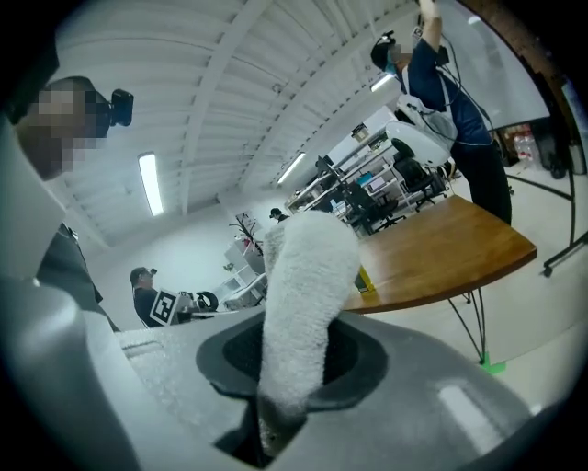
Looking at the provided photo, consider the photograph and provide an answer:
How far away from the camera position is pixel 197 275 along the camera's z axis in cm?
228.3

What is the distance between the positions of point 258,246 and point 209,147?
1.818m

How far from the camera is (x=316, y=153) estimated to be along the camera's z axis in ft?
12.516

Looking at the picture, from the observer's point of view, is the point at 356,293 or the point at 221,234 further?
the point at 221,234

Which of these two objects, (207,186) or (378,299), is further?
(207,186)

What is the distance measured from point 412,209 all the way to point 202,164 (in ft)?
13.220

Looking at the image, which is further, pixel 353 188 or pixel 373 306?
pixel 353 188

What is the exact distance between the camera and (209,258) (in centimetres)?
253.0

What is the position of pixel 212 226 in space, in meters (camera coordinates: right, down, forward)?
(-1.879, -0.207, 2.857)

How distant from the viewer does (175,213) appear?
2.445 m

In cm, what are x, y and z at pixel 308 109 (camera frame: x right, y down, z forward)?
(24.5, -254.7, 220.9)

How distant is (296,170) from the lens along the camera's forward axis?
4.347m

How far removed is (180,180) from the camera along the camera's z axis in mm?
1929

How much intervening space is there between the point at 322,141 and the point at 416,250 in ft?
13.683

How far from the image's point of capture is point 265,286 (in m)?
2.395

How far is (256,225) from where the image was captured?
3.394 meters

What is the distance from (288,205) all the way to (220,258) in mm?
2617

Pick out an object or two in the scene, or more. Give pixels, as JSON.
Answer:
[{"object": "cloth", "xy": [303, 294]}]
